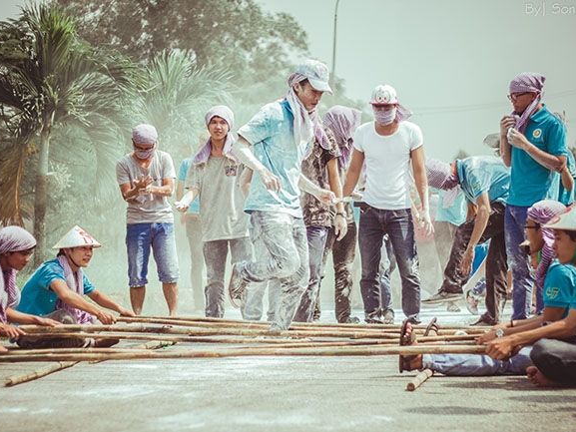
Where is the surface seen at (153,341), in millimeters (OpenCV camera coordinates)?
(-951, 888, 11094)

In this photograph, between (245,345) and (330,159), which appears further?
(330,159)

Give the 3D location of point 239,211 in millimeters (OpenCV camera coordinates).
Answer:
(-414, -42, 13308)

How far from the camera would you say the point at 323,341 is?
9.62 meters

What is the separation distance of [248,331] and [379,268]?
10.5 ft

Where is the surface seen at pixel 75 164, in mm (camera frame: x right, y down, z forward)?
(-2924, -714, 21620)

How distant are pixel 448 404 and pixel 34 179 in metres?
14.8

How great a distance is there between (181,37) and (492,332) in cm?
2091

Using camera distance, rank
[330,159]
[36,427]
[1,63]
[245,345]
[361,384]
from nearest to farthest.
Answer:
[36,427] → [361,384] → [245,345] → [330,159] → [1,63]

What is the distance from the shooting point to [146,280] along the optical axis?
1337cm

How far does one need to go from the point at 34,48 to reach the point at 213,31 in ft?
34.1

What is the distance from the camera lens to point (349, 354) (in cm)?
798

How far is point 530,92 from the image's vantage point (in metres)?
11.1

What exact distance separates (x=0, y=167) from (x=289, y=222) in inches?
408

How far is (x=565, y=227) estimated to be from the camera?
24.3 feet

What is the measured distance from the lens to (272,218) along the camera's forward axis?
999 cm

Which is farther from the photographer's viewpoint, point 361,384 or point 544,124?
point 544,124

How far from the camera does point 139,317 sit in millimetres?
10740

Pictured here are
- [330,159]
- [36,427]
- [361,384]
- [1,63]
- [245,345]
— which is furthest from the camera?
[1,63]

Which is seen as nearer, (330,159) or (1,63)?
(330,159)

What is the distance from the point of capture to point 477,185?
12740 millimetres

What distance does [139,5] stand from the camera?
27.8 meters

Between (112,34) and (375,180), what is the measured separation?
13035 millimetres
